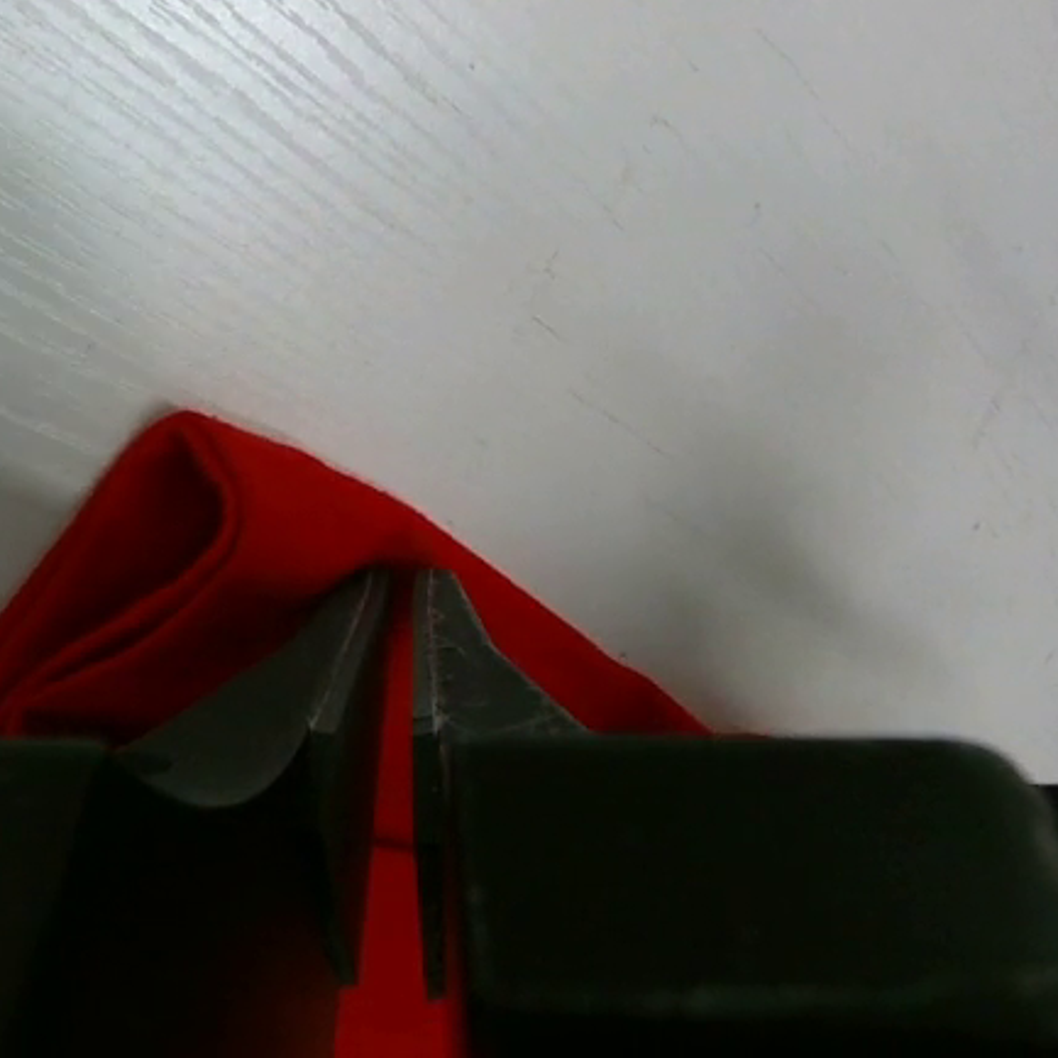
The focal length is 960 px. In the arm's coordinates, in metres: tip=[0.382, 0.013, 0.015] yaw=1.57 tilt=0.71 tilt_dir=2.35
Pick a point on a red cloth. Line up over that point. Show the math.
Red cloth: at (216, 531)
Spot straight below the gripper: (382, 573)
Gap right in the picture ≈ -0.026 m
Gap up in the picture ≈ 0.015 m
Picture right, in the arm's axes = (cos(yaw), sin(yaw)) = (cos(1.57), sin(1.57)) = (0.001, 1.000)
Picture up, in the arm's axes = (-sin(yaw), cos(yaw)) = (-1.000, 0.001)
Move = gap right · picture right + gap up · picture up = -0.026 · (0.001, 1.000) + 0.015 · (-1.000, 0.001) = (-0.015, -0.026) m
New position = tip + move = (0.382, 0.013) + (-0.015, -0.026) = (0.367, -0.013) m
Distance to move = √((-0.015)² + (-0.026)²) = 0.030 m
Lined up before the move (within 0.02 m)? 0.030 ≥ 0.02, so no
